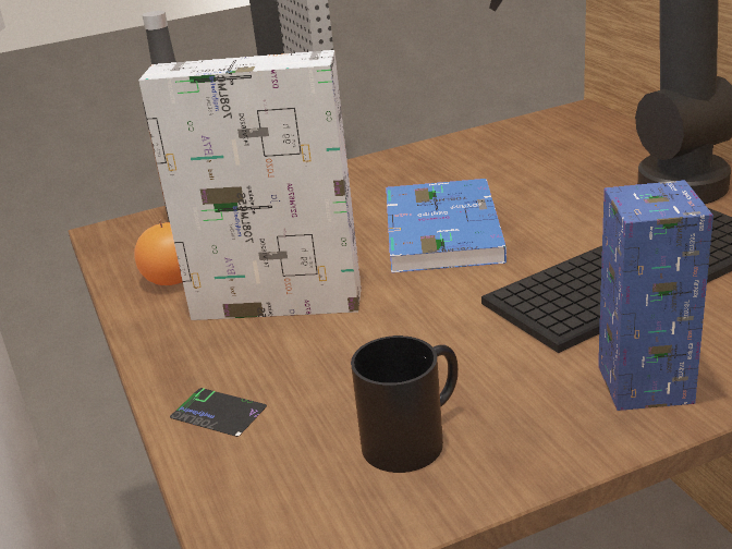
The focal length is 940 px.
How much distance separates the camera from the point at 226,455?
0.890m

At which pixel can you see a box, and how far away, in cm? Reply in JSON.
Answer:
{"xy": [653, 293], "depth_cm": 83.1}

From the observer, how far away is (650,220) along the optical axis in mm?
796

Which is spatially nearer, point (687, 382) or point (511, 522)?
point (511, 522)

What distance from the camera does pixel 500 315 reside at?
1.055 meters

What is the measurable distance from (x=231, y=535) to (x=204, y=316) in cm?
36.5

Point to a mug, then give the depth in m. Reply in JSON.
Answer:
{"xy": [401, 407], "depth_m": 0.811}

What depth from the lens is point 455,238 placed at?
1184 mm

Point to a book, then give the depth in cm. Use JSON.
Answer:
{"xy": [443, 226], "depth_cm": 121.7}

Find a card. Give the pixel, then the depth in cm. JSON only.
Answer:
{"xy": [218, 412], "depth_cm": 95.0}

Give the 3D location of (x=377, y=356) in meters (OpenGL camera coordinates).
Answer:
(0.011, -0.076, -0.869)

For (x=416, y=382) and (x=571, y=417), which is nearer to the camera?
(x=416, y=382)

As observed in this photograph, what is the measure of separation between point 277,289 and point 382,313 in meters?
0.126

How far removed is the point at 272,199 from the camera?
103.0cm

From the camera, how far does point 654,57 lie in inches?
57.45

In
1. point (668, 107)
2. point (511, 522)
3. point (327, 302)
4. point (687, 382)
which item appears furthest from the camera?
point (668, 107)

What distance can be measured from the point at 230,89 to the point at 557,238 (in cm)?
47.7

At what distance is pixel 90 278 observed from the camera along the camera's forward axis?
4.048ft

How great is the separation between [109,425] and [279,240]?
1157 millimetres

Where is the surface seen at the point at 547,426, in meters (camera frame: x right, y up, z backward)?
(0.171, -0.143, -0.884)

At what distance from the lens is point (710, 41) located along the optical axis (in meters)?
1.181
